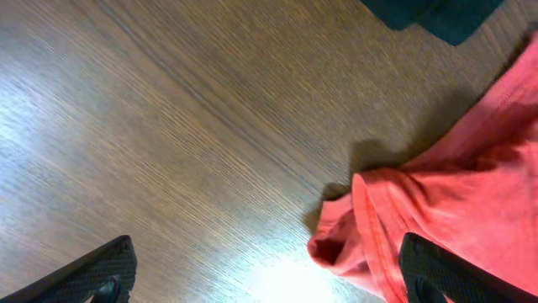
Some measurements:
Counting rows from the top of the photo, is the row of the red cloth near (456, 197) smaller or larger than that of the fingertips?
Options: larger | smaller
smaller
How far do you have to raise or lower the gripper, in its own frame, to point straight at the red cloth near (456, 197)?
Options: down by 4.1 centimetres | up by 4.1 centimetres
down by 4.1 centimetres
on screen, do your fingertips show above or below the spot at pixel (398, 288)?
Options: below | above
above
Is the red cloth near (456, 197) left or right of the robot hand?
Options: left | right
right
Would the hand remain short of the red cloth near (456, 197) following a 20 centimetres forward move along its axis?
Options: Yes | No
No
